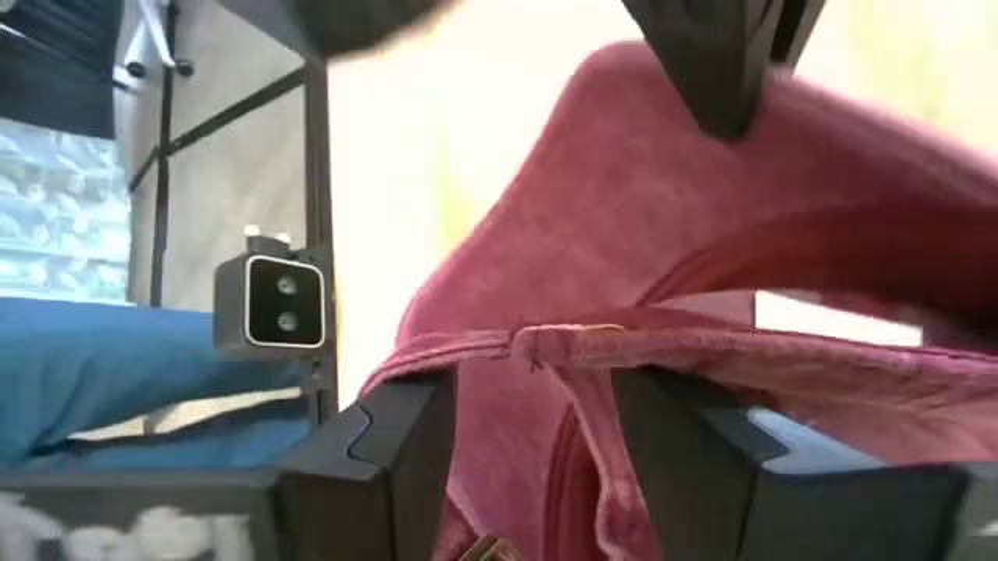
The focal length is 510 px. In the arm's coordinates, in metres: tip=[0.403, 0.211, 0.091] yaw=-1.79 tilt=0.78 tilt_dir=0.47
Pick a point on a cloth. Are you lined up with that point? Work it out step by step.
Cloth: at (649, 215)
Going straight down, the gripper lands at: (661, 378)
Offset right in the image ≈ 0.009 m, ignoring height (the point only appears left of the landing spot because of the viewpoint)
Offset up in the image ≈ 0.051 m
Image right, in the arm's axes = (cos(yaw), sin(yaw)) = (cos(-1.79), sin(-1.79)) = (-0.217, -0.976)
Image up, in the arm's axes = (-sin(yaw), cos(yaw)) = (0.976, -0.217)
Move = offset right × image right + offset up × image up = 0.009 × (-0.217, -0.976) + 0.051 × (0.976, -0.217) = (0.048, -0.020) m
Target = tip + move = (0.403, 0.211) + (0.048, -0.020) = (0.451, 0.191) m
Length of the move = √(0.048² + (-0.020)²) = 0.052 m
Lined up (within 0.02 m)? 0.052 ≥ 0.02, so no
